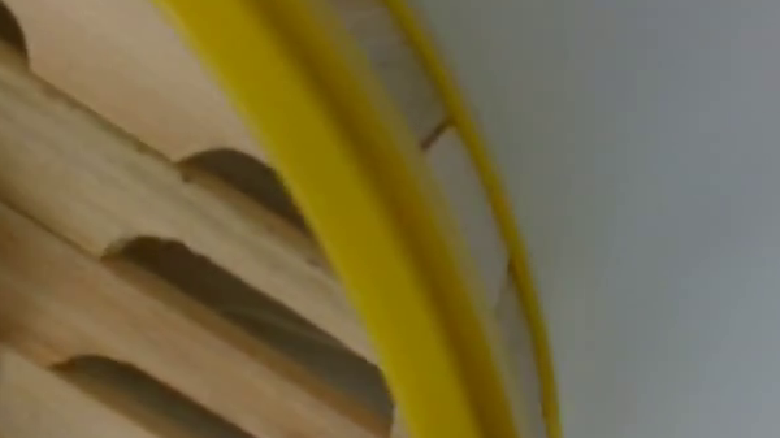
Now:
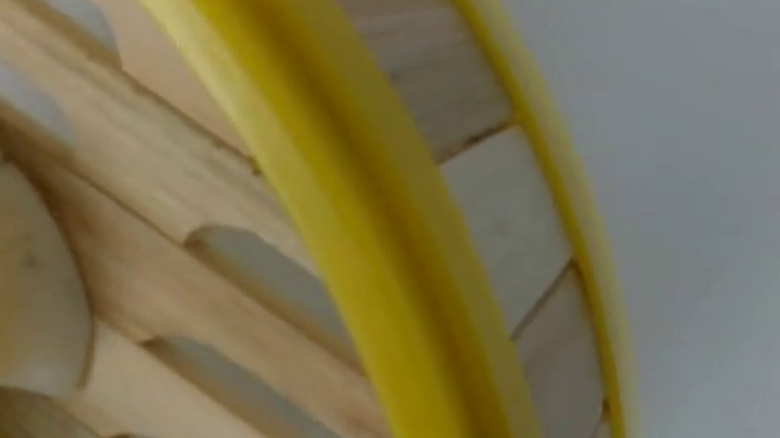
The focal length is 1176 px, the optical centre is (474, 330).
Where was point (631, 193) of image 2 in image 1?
out of view
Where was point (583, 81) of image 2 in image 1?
out of view
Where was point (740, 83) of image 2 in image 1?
out of view
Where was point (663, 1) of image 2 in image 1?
out of view
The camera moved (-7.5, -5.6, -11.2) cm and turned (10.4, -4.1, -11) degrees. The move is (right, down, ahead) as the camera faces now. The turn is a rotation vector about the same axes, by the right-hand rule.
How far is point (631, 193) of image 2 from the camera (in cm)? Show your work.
Same point in image 1: out of view, so can't triangulate
Estimated depth ≈ 26.9 cm
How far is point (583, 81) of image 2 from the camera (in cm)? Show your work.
Same point in image 1: out of view, so can't triangulate
Estimated depth ≈ 26.8 cm
